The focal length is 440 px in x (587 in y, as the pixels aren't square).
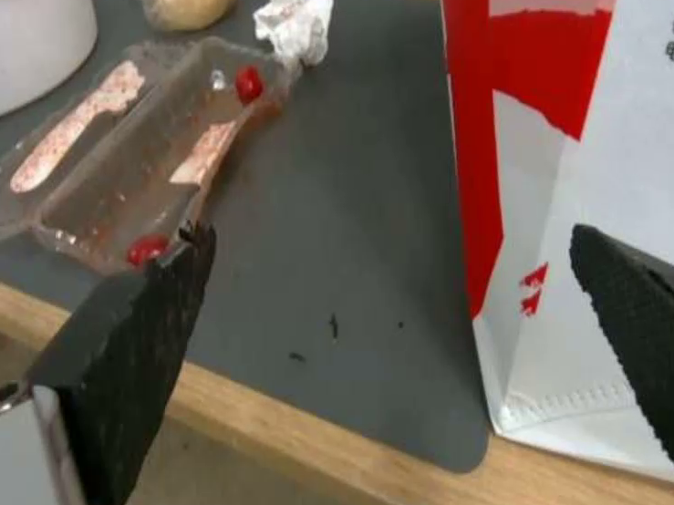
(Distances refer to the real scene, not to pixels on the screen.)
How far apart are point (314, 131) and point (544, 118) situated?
0.799 feet

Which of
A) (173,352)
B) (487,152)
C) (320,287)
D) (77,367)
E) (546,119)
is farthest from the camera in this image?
(320,287)

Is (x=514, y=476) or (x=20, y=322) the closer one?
(x=514, y=476)

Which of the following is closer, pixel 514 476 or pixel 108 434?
pixel 108 434

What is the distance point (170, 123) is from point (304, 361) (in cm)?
20.6

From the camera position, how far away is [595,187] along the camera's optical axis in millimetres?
150

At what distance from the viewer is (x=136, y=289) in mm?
93

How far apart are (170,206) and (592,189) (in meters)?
0.276

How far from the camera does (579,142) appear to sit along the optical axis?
0.478ft

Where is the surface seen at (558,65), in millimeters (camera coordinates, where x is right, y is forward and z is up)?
(74, 142, 47)

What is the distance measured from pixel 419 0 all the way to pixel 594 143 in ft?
1.311

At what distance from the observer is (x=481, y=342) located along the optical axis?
0.768 feet

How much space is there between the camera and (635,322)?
0.096 meters

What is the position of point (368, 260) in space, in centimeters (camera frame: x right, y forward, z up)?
(2.1, 29.6, -0.4)

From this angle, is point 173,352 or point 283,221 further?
point 283,221

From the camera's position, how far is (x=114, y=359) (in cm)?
8.2

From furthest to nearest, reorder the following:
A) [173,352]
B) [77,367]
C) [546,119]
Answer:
[546,119]
[173,352]
[77,367]

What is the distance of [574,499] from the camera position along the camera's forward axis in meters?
0.210

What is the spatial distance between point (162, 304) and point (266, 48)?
0.396 meters

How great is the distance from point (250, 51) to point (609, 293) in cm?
35.4

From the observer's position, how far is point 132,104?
38.2 centimetres

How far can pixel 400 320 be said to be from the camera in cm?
26.9

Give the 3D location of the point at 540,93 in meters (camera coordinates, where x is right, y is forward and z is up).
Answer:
(0.071, 0.151, 0.042)
